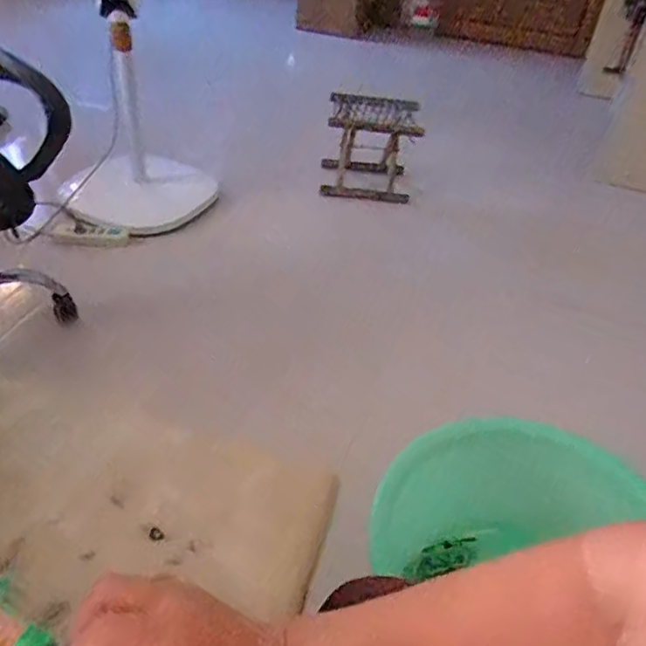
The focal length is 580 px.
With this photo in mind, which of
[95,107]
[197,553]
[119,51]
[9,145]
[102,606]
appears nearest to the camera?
[102,606]

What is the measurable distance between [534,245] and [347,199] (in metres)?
1.11

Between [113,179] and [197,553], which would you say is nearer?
[197,553]

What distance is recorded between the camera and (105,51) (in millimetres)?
1411

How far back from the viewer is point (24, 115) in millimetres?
1794

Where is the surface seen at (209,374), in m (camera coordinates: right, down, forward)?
(-0.397, 0.181, 2.033)

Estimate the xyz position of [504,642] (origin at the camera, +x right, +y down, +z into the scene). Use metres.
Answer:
(0.104, 0.183, 0.334)

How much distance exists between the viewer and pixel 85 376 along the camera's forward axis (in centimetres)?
137.6

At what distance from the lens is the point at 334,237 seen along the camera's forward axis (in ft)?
6.41

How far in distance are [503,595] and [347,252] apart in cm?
170.0

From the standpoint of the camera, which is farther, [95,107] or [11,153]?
[11,153]

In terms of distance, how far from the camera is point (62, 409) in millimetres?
1358

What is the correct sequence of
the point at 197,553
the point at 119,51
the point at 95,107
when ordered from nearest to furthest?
the point at 197,553, the point at 119,51, the point at 95,107

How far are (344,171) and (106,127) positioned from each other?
711 mm

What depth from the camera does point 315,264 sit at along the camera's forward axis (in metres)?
2.01

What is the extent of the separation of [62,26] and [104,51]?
115 mm

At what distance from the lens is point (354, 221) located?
1914 millimetres

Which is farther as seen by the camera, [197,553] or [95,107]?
[95,107]

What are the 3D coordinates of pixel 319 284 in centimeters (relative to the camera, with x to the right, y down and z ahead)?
(-1.4, -13.8, 206.6)

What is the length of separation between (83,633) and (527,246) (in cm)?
75.3

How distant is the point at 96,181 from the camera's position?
1719 mm

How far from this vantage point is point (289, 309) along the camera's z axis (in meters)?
2.10

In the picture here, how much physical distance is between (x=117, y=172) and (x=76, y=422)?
0.74 metres
